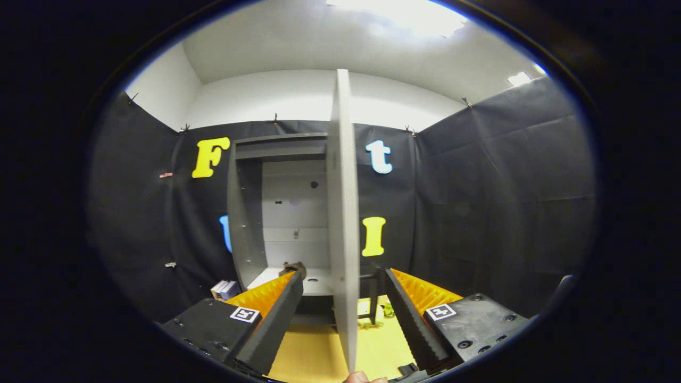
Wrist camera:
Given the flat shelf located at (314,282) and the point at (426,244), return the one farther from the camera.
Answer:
The point at (426,244)
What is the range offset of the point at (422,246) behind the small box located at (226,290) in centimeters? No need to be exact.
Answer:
About 56 centimeters
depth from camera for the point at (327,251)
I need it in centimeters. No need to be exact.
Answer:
About 83 centimeters
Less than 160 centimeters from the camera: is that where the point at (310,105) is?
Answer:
Yes
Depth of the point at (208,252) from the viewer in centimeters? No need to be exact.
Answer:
About 80 centimeters
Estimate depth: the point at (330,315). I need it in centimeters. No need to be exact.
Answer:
About 61 centimeters
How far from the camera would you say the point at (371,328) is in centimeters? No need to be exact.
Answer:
About 53 centimeters
